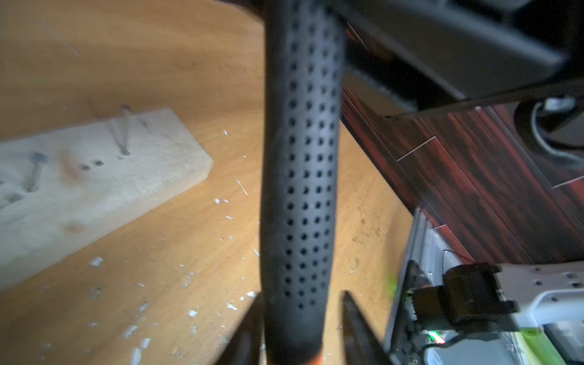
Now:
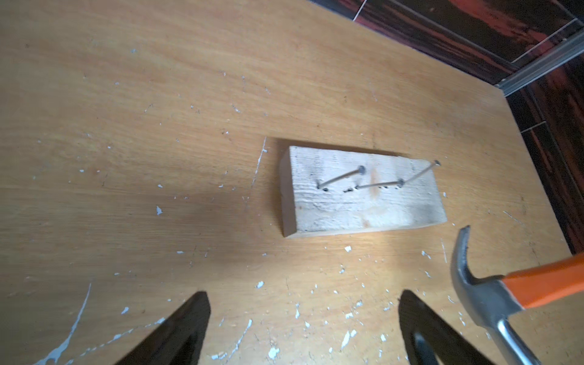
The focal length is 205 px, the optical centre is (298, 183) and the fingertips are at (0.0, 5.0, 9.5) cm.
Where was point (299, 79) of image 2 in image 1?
out of view
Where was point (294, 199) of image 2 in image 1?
out of view
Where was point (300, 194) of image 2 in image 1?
out of view
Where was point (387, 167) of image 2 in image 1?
[98, 137]
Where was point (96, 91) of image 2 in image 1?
out of view
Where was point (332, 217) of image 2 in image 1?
out of view
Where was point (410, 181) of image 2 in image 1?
[143, 141]
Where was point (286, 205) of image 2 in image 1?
out of view
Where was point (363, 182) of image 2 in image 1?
[44, 177]
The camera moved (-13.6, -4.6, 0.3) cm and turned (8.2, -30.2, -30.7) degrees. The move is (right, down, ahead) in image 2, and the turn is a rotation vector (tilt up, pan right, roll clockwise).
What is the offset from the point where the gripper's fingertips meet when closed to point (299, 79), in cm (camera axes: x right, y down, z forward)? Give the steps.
Same point in image 1: out of view, so can't triangulate
Estimated depth ~ 28.3 cm
Right of the camera ~ 0.1 cm
Down from the camera ~ -13.5 cm
From the fingertips = (right, down, depth) - fingertips = (0.1, -13.5, 28.3) - (0.0, 5.0, 9.5) = (0.1, -18.5, 18.8) cm
Between the fingers? no
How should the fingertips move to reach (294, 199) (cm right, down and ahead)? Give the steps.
Same point in image 1: out of view, so can't triangulate
Estimated depth ~ 18.2 cm
Right of the camera = (x - centre x) * depth / focal length = (294 - 298) * 18.2 / 205 = -0.4 cm
Down from the camera = (y - centre y) * depth / focal length = (199 - 183) * 18.2 / 205 = 1.4 cm
From the fingertips = (right, down, depth) - fingertips = (-0.4, 1.4, 18.2) - (0.0, 5.0, 9.5) = (-0.4, -3.6, 8.7) cm
Between the fingers? no
